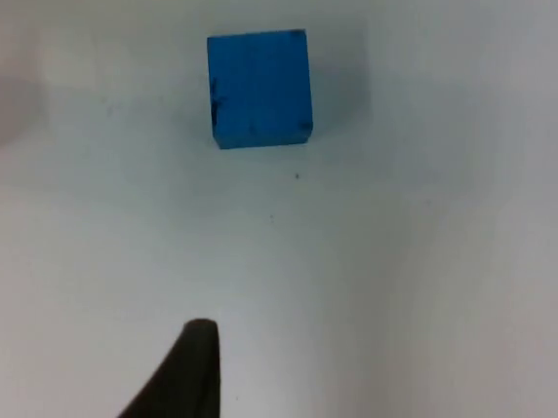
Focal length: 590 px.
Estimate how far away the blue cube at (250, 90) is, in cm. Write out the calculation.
Actual size ≈ 4.9 cm
Endpoints: (210, 93), (309, 86)
Apparent size = √((309 − 210)² + (93 − 86)²) = 99 px
Depth = focal length × actual size / apparent size = 590 × 4.9 / 99 = 29.2 cm
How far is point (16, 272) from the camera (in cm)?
33.8
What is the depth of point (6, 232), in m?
0.340
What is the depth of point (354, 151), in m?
0.337
